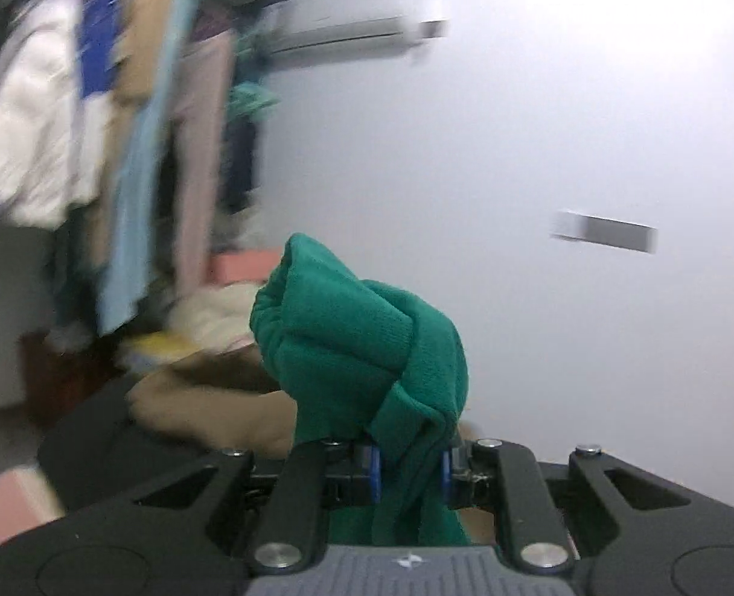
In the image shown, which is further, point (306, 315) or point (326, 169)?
point (326, 169)

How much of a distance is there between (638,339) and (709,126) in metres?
0.79

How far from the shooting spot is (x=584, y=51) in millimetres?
1262

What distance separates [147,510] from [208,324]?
152.0cm

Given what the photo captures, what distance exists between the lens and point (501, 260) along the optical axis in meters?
1.50

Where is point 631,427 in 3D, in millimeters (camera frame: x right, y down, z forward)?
(913, 443, 1329)

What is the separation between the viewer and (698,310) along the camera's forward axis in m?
1.19

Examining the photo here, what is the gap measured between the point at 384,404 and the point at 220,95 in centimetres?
134.6

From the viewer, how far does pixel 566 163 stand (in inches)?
53.18

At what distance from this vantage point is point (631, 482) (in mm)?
78

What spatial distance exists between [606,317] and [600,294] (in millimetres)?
80

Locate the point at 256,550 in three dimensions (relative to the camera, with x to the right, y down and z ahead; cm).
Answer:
(-1.8, 3.9, 6.1)

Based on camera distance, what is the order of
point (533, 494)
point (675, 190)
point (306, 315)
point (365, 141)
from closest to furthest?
point (533, 494), point (306, 315), point (675, 190), point (365, 141)

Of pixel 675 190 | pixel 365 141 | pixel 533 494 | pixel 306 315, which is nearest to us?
pixel 533 494

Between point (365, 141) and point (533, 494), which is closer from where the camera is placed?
point (533, 494)

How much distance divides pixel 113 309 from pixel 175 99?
65.6 centimetres

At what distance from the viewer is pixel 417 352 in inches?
4.50

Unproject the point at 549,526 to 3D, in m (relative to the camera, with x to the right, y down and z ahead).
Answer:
(0.030, 0.038, 0.064)

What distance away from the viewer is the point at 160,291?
1.51 meters

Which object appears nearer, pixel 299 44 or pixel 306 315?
pixel 306 315

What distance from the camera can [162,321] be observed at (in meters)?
1.54

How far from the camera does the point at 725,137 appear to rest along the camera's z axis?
3.532 feet

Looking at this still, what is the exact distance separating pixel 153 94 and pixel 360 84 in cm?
90.1
